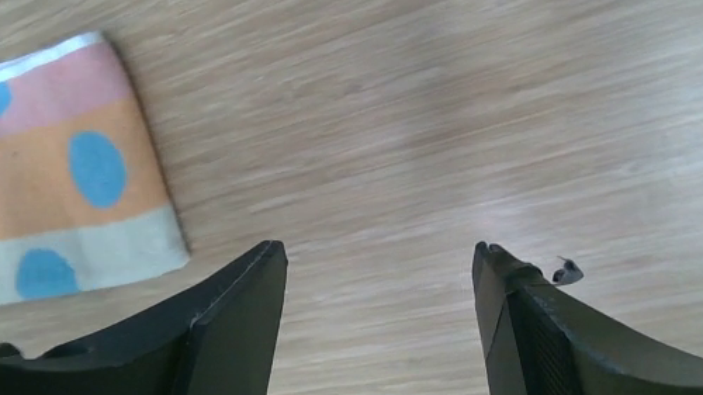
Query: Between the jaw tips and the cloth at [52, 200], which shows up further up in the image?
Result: The cloth at [52, 200]
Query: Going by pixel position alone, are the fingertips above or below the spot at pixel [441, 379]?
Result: Above
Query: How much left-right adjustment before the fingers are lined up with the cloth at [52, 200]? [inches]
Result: Left 8.2 inches
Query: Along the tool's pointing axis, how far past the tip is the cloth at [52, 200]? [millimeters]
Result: 133 millimeters
